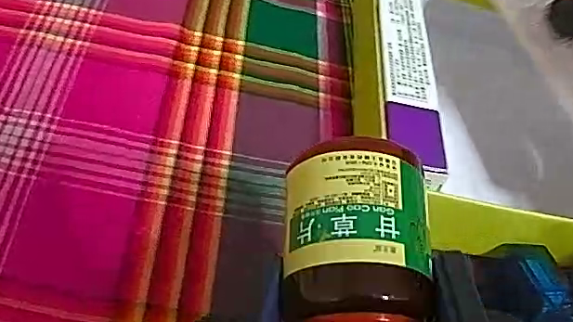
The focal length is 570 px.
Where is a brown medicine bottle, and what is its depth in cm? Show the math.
Location: (356, 264)
Edge pixels: (283, 275), (430, 275)
Apparent size = 430 - 283 = 147 px
Actual size ≈ 2.9 cm
Distance from the camera = focal length * actual size / apparent size = 570 * 2.9 / 147 = 11.2 cm
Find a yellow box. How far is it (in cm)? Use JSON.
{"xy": [469, 226], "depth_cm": 20.1}
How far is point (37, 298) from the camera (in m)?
0.15
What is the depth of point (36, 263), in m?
0.16
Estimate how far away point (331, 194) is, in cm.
11.6
